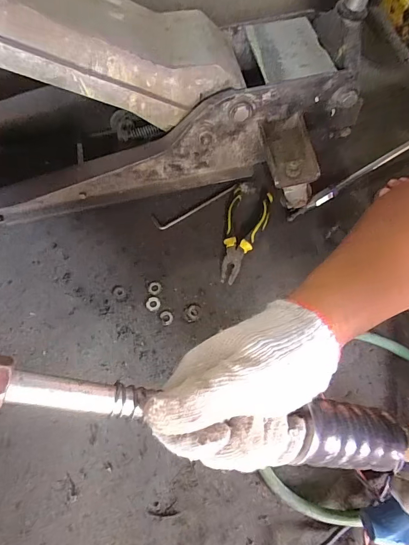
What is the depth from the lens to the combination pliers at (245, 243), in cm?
66.1
